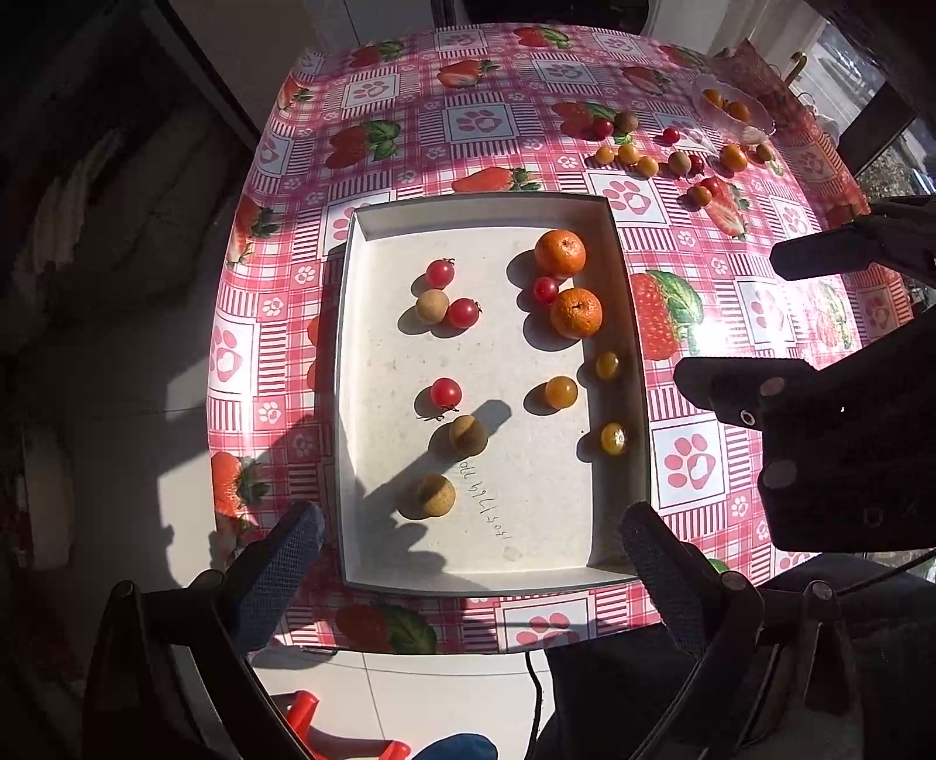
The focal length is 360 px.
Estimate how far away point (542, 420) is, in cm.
25.8
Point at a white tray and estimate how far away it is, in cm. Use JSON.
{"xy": [554, 497], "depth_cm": 24.9}
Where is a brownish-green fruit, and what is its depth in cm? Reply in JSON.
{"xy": [466, 431], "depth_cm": 23.8}
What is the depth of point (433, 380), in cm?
26.7
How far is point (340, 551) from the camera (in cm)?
22.4
